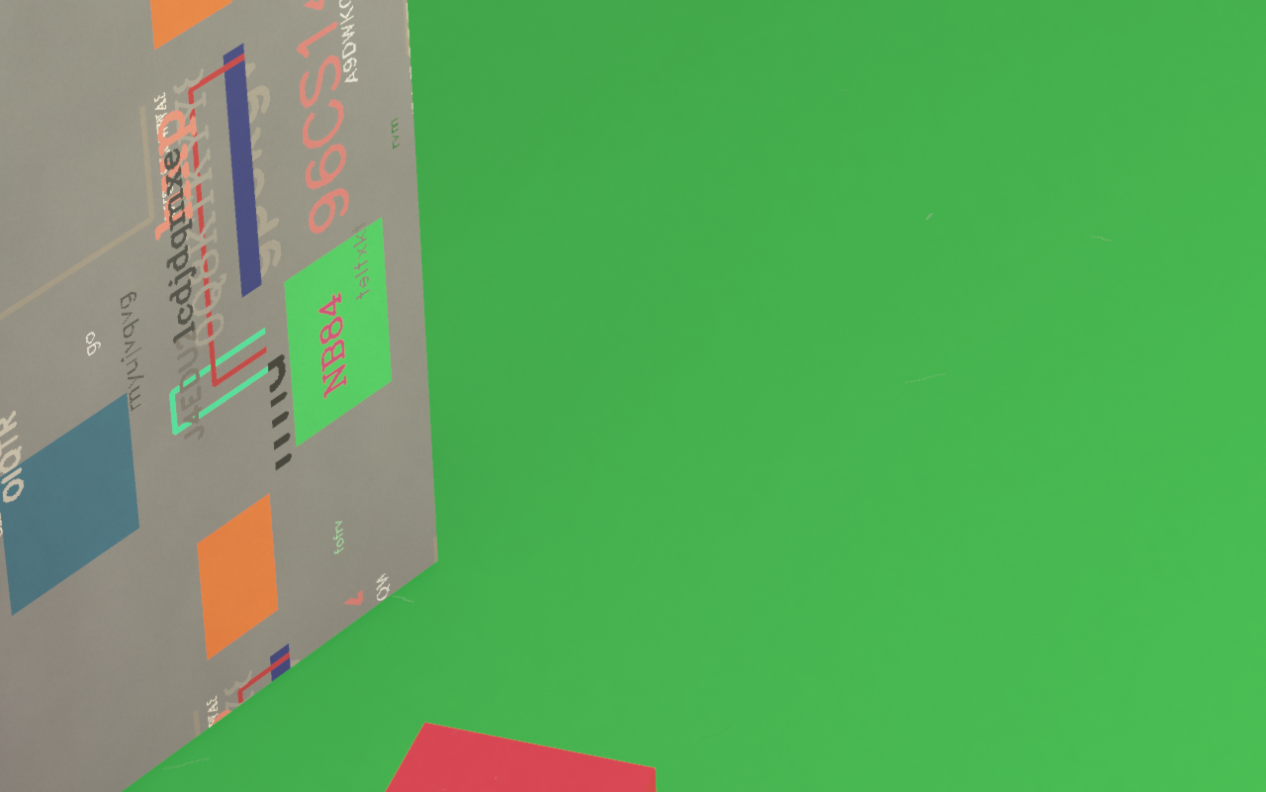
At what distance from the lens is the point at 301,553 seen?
1.280 meters

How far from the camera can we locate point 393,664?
4.249 ft

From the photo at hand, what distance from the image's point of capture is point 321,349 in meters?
1.258

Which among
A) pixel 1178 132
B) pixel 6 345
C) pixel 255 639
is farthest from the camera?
pixel 1178 132

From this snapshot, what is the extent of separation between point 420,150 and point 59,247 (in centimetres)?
30.0

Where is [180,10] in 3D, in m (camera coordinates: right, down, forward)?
(-0.093, -0.079, 1.175)

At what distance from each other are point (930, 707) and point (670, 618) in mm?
67

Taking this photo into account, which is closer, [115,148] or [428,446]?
[115,148]

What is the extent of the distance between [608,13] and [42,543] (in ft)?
1.172

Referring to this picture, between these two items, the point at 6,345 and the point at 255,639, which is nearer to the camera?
the point at 6,345

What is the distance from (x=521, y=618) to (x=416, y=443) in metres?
0.047

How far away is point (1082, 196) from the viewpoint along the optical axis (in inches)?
56.70

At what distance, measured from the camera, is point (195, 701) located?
1.269 meters

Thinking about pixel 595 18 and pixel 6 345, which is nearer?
pixel 6 345

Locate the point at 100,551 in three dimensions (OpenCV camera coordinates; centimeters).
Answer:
(-11.4, 3.3, 122.2)

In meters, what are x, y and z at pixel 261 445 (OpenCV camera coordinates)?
(-0.081, 0.011, 1.253)

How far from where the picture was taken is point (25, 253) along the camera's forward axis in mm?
1164

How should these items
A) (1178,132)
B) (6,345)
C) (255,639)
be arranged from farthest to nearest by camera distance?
(1178,132), (255,639), (6,345)

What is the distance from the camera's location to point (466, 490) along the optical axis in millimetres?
1347

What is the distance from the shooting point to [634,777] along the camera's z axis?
1.182 m

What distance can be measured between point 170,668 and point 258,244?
100 millimetres

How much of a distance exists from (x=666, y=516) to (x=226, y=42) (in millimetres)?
201

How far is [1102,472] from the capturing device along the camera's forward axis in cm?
134.7
